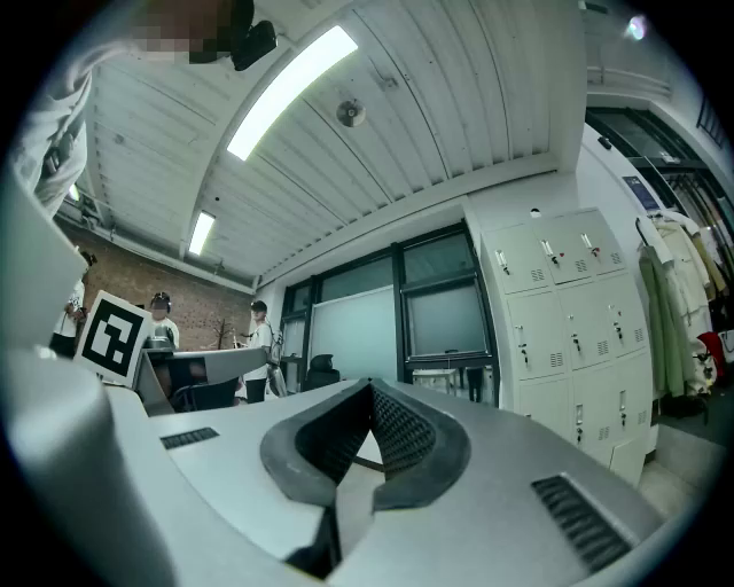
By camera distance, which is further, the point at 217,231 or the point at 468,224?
the point at 217,231

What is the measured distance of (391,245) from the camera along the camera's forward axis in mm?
2214

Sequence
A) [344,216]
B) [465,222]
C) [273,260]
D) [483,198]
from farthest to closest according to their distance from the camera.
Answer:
[273,260]
[344,216]
[465,222]
[483,198]

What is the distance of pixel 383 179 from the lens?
66.23 inches

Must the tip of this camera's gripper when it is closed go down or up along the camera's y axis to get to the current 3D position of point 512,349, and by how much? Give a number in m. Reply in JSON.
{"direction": "down", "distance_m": 0.206}

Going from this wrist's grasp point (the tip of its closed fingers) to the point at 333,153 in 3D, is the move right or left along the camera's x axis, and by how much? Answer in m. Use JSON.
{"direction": "left", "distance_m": 0.337}

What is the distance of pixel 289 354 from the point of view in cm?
295.2

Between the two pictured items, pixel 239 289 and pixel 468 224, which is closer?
pixel 468 224

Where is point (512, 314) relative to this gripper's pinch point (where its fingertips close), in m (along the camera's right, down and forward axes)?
(0.730, 0.042, 0.619)

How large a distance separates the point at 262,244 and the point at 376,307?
2.24 metres

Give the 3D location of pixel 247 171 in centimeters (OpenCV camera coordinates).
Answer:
(-135.1, -138.8, 144.8)

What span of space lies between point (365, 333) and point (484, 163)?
2.38 metres

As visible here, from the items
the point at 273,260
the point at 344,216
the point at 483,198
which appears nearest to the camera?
the point at 483,198

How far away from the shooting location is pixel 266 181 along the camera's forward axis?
1615 millimetres

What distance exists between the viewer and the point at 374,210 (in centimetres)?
208.5

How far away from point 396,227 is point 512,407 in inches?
76.03

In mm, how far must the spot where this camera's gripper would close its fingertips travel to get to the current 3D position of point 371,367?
2053

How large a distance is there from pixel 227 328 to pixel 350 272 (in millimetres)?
3111

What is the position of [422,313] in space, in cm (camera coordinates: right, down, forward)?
(59.1, 19.4, 184.1)

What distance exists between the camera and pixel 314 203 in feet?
6.44

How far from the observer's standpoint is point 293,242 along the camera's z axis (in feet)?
8.69

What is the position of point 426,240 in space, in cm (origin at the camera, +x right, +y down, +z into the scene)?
(71.4, -69.3, 203.9)

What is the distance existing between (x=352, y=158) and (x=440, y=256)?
1.44 metres

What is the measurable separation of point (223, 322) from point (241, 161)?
334.0 centimetres

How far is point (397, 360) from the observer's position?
1.75m

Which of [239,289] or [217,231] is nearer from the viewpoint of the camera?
[217,231]

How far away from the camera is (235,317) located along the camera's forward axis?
3401mm
